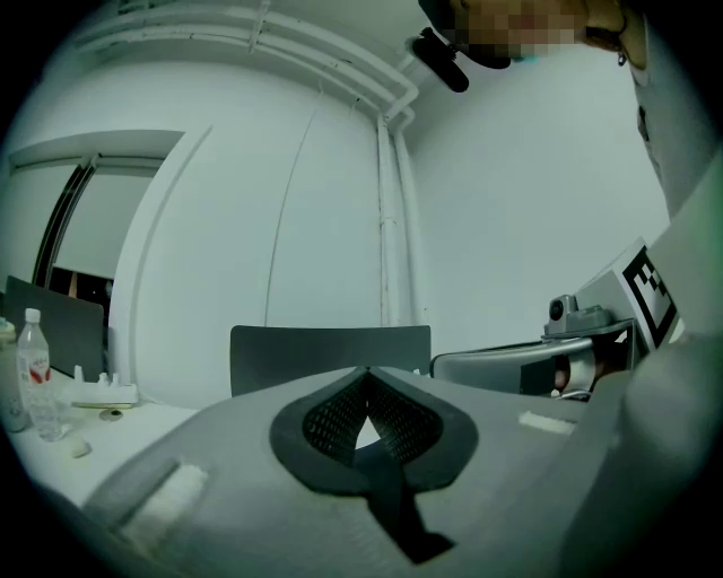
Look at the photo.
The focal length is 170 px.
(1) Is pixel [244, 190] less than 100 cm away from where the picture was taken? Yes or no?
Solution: Yes.
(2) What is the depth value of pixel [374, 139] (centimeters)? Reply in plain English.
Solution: Pixel [374, 139] appears at a camera distance of 109.5 cm.
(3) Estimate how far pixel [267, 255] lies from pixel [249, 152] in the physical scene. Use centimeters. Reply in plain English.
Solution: Measured point to point, pixel [249, 152] and pixel [267, 255] are 51.9 cm apart.
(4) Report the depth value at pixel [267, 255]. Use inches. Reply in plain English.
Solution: From the viewpoint of this photo, pixel [267, 255] is 22.6 in away.
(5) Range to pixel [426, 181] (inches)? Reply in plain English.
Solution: The camera sees pixel [426, 181] at a depth of 47.7 in.
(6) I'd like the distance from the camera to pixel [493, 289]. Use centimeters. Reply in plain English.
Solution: In this image, the depth of pixel [493, 289] is roughly 76.5 cm.
